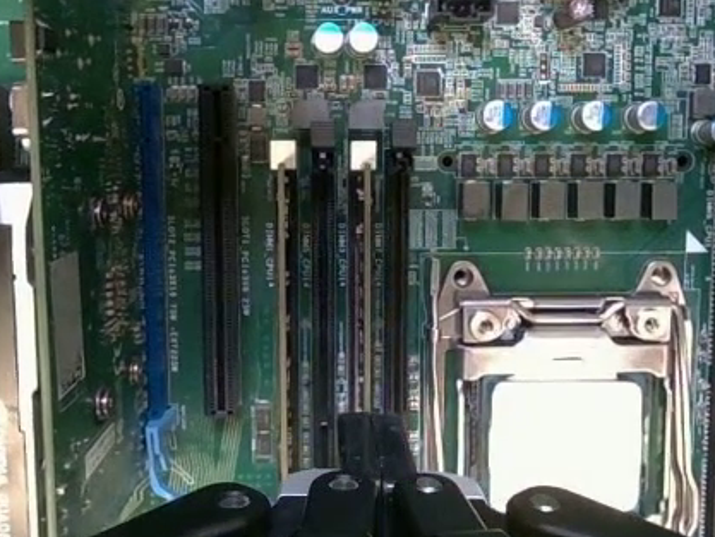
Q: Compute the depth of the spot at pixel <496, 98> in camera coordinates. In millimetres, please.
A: The camera is 186 millimetres from the spot at pixel <496, 98>.
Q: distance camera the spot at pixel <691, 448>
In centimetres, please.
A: Maybe 20.3 centimetres.
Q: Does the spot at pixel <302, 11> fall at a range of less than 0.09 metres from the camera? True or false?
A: false
